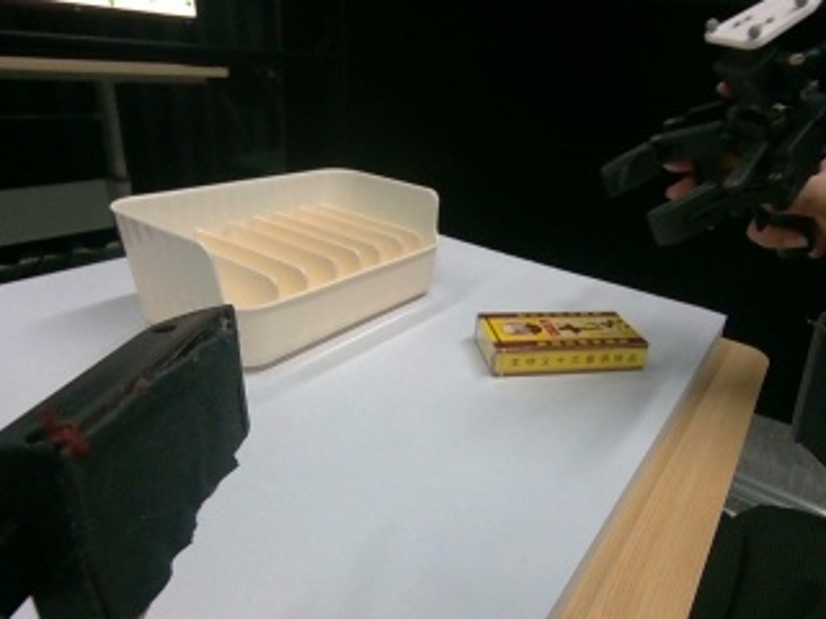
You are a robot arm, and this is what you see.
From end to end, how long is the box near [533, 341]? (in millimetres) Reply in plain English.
I'd say 127 millimetres.

